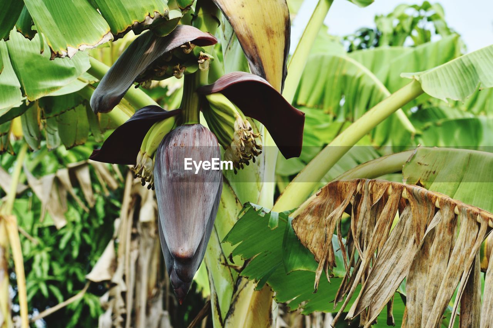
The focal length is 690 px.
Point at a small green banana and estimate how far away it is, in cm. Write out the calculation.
Location: (232, 130)
Opposite edges: (210, 94), (254, 162)
Span in pixels = sqrt((254 - 210)^2 + (162 - 94)^2) = 81 px
True span ≈ 10.4 cm
Depth = focal length * true span / span in pixels = 690 * 10.4 / 81 = 88.6 cm
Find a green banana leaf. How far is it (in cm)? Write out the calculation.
Location: (285, 262)
Opposite edges: (235, 225), (398, 325)
Span in pixels = sqrt((398 - 235)^2 + (325 - 225)^2) = 191 px
True span ≈ 32.2 cm
Depth = focal length * true span / span in pixels = 690 * 32.2 / 191 = 116.3 cm
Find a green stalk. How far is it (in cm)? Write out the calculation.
Location: (343, 146)
Opposite edges: (274, 210), (417, 81)
Span in pixels = sqrt((417 - 274)^2 + (210 - 81)^2) = 193 px
True span ≈ 36.5 cm
Depth = focal length * true span / span in pixels = 690 * 36.5 / 193 = 130.5 cm
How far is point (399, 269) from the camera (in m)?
0.966
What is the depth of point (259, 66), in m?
0.930
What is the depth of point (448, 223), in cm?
96.0
